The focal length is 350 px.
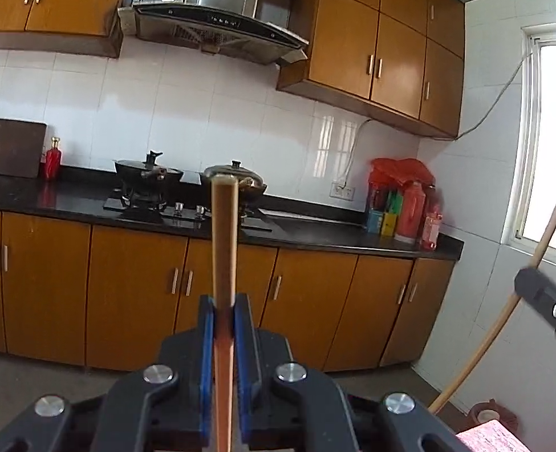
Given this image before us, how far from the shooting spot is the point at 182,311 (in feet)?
4.583

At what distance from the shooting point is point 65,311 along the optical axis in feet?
3.986

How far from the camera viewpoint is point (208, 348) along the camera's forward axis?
0.294 feet

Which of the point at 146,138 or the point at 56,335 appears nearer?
the point at 56,335

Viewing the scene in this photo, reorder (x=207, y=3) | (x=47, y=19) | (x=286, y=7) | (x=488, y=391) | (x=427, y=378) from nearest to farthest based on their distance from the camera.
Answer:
(x=47, y=19) < (x=207, y=3) < (x=488, y=391) < (x=286, y=7) < (x=427, y=378)

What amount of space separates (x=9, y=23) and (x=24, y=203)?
843mm

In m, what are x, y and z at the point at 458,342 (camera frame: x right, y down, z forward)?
(1.094, 0.677, 1.811)

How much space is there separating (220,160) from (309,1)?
1.006 m

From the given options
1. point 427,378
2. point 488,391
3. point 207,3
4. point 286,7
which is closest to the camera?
point 207,3

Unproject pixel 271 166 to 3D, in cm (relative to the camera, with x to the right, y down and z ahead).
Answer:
(-3.3, -33.8, 199.6)

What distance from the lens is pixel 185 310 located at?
140.0cm

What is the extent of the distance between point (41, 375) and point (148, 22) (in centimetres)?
166.1

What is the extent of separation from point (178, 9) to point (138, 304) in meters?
1.236

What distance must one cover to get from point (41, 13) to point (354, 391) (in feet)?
7.964

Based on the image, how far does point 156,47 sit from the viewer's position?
1615 mm

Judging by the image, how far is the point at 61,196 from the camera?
4.239ft

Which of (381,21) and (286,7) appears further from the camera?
(286,7)

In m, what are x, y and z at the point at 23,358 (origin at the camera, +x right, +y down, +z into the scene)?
(-1.149, 0.633, 1.218)

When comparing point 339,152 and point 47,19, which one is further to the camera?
point 339,152

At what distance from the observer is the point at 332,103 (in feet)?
6.440

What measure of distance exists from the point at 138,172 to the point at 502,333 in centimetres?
197.2

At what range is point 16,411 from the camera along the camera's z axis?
92.6 centimetres

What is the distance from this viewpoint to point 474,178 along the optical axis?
1.882 meters
